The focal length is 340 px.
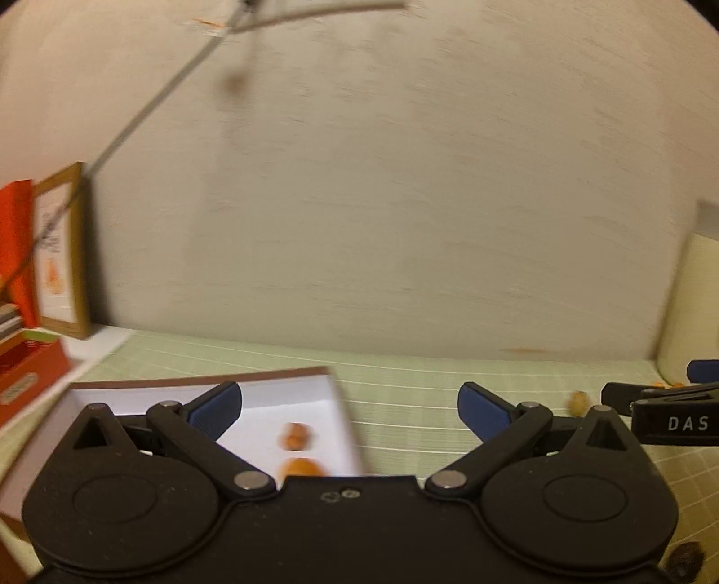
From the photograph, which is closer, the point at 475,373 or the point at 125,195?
the point at 475,373

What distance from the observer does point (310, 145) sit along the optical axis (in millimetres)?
406

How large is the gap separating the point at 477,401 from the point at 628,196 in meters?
0.447

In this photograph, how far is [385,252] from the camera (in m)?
0.435

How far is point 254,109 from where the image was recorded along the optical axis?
400 millimetres

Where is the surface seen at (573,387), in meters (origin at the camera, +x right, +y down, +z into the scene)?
(0.271, 0.103, 0.336)

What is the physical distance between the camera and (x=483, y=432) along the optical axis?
0.109 m

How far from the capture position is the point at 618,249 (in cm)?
36.1

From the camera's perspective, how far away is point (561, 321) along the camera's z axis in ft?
1.359

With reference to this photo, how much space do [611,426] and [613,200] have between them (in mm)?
431

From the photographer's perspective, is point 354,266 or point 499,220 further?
point 354,266

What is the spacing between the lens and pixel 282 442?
0.941 feet

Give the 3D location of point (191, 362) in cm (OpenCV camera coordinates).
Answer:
(-22.3, 8.2, 42.3)

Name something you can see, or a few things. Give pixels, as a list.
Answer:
- dark cable [148,112]
- red box [27,377]

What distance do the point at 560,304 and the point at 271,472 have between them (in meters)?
0.418

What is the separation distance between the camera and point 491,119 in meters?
0.350

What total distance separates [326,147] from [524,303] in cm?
33.8

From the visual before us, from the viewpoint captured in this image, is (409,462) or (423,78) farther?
(423,78)
